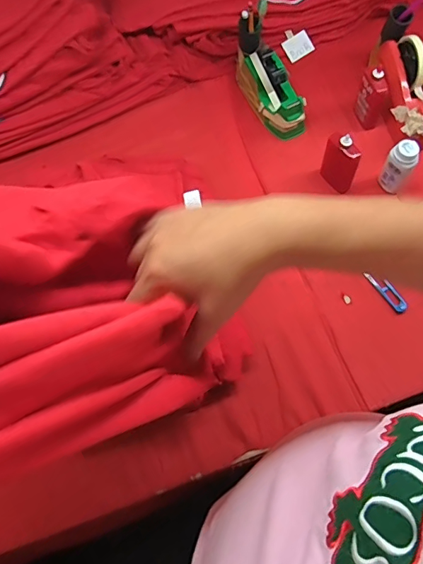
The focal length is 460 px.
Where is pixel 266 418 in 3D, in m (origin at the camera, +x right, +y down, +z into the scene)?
(0.077, 0.182, 0.640)

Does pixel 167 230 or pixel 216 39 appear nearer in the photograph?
pixel 167 230

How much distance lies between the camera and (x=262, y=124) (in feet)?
2.609

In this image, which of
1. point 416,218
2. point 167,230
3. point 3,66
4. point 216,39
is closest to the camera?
point 416,218

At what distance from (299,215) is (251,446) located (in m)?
0.396

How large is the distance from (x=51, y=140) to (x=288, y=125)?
420 mm

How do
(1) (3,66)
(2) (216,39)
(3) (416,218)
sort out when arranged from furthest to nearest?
(2) (216,39)
(1) (3,66)
(3) (416,218)

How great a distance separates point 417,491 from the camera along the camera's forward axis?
0.246m

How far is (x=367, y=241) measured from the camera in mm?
330

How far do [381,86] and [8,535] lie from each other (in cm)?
82.7

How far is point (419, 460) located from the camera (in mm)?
263

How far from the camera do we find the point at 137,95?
0.811 m

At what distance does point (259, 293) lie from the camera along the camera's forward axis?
2.232 feet

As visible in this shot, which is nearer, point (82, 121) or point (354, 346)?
point (354, 346)

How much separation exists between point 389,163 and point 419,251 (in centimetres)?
40.5

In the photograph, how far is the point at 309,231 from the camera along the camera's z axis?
0.332 m

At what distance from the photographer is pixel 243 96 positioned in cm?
81.9

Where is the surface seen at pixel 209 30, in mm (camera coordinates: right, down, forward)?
(-3, -440, 761)

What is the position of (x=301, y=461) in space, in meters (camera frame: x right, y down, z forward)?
(0.078, 0.151, 0.400)

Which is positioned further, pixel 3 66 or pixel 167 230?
pixel 3 66

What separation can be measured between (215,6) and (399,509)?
0.753 m

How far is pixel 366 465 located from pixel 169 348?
0.521 ft

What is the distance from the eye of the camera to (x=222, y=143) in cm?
78.6
